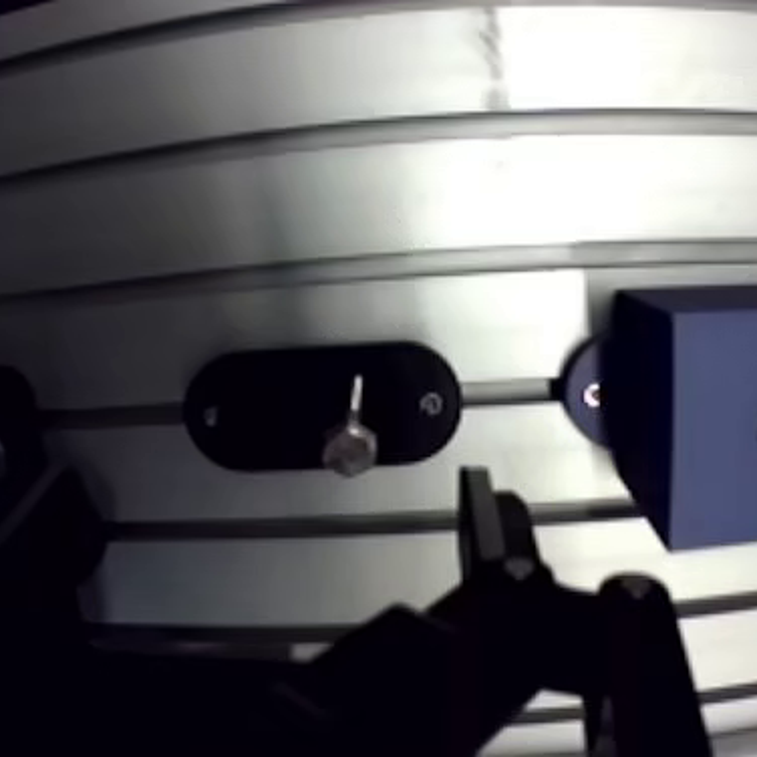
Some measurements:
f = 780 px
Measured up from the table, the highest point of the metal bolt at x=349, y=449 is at 0.052 metres.
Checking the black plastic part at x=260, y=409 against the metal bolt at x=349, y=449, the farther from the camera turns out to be the black plastic part.
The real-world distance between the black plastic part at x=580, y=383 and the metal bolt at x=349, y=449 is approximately 0.090 metres.
